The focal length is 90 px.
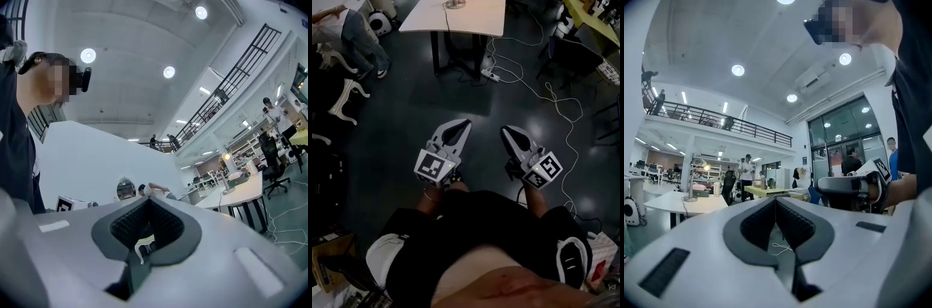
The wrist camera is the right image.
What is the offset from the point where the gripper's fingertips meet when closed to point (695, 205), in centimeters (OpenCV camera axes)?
(-70.7, 39.8, 44.2)

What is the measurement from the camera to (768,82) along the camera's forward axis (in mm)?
4121

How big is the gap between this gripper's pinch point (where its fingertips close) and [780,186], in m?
5.60

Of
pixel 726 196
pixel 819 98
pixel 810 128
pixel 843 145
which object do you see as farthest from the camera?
pixel 810 128

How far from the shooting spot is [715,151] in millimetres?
4609

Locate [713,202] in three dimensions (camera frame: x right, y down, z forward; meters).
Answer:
(-0.654, 0.499, 0.740)

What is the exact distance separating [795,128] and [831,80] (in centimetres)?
344.0

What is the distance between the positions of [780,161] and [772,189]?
4871mm

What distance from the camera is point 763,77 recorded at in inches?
149.18

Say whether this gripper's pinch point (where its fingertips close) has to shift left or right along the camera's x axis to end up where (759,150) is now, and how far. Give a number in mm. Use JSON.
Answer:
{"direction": "left", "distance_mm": 958}

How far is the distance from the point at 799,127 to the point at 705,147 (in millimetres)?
5631

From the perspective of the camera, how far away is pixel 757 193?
181.5 cm

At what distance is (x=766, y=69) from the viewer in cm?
340.4

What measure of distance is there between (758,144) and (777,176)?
2541mm

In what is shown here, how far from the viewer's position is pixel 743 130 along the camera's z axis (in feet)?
13.63

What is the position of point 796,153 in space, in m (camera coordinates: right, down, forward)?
(1.125, -0.018, 5.510)

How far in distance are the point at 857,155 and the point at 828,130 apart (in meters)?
1.93

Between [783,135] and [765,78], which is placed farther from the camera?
[783,135]

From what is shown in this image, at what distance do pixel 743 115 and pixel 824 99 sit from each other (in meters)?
4.65

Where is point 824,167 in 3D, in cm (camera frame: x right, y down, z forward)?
(232.4, 64.7, 425.3)

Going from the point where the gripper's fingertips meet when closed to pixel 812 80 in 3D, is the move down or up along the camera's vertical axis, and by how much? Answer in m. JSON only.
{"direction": "up", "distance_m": 3.082}

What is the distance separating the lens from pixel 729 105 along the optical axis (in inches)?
203.98

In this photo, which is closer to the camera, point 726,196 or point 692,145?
point 726,196

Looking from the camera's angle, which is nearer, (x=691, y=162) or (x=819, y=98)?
(x=691, y=162)

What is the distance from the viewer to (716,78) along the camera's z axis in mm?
3187

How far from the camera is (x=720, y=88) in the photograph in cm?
348.0

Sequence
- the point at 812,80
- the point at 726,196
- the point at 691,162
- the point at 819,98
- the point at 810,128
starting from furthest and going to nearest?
1. the point at 810,128
2. the point at 819,98
3. the point at 812,80
4. the point at 691,162
5. the point at 726,196
